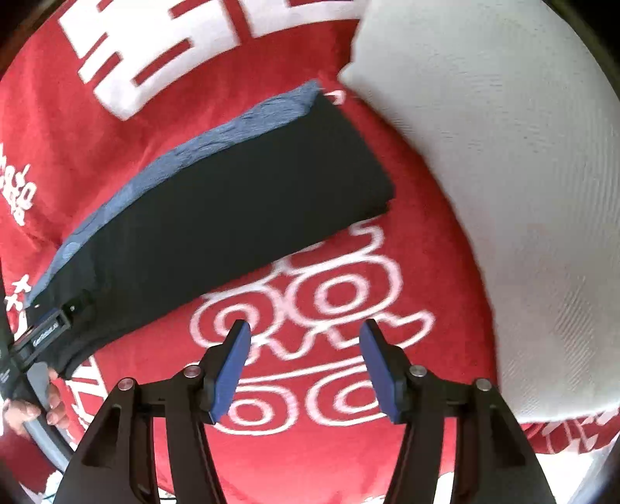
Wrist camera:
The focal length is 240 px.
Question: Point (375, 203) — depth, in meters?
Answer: About 0.17 m

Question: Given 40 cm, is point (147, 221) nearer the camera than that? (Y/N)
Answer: Y

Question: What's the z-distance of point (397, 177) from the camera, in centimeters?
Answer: About 17 cm

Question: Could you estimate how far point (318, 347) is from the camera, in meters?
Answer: About 0.16 m

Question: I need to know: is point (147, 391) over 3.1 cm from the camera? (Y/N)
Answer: Y

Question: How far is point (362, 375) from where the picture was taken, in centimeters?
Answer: About 15 cm

